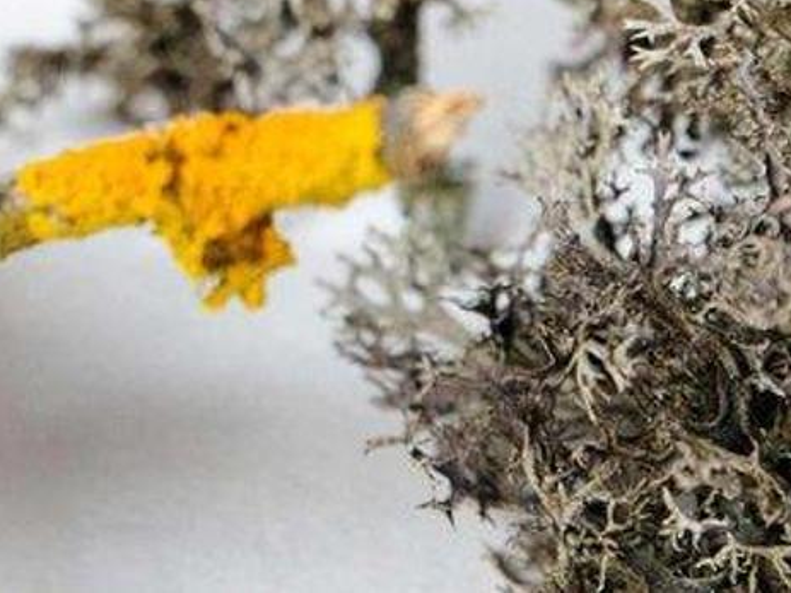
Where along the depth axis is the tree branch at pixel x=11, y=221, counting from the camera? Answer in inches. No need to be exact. 11
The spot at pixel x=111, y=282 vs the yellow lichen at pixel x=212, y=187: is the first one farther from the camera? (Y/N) Y
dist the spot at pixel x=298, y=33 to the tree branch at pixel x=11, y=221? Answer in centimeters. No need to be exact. 8
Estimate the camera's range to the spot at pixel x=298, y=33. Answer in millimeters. 353
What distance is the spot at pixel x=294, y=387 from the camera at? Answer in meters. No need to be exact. 0.35
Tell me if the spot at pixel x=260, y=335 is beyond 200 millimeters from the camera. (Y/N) Y
